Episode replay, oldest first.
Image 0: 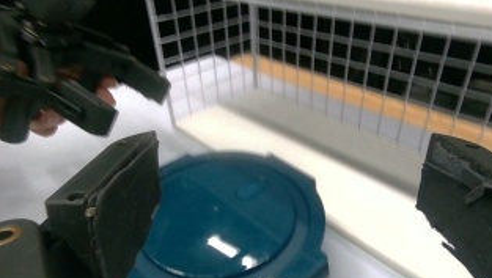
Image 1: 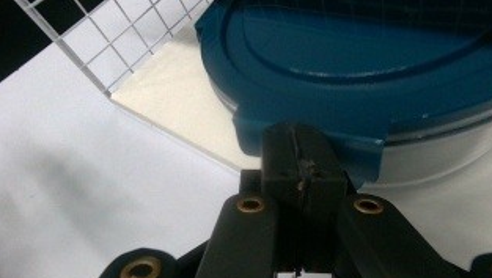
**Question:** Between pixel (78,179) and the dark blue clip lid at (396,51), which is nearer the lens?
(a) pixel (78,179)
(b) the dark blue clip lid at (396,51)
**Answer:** b

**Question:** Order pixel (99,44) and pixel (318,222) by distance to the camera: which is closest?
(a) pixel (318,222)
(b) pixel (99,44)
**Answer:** a

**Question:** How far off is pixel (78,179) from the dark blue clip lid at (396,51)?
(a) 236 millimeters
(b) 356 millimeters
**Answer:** a

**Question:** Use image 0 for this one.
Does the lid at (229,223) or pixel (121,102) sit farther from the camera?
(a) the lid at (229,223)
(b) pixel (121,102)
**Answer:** b

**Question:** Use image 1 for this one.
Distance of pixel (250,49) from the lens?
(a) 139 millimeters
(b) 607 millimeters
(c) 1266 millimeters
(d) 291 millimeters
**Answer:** a

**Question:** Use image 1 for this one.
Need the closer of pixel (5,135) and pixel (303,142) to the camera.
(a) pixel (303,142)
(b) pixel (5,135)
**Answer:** a

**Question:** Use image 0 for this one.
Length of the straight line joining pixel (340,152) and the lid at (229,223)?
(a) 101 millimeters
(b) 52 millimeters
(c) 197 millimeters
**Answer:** c

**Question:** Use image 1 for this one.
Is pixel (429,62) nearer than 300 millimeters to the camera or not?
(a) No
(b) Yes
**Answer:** b

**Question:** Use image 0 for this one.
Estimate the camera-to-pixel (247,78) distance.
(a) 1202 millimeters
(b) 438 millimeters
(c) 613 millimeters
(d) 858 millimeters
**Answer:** c

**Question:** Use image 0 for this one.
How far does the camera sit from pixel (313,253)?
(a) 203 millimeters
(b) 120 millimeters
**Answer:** a

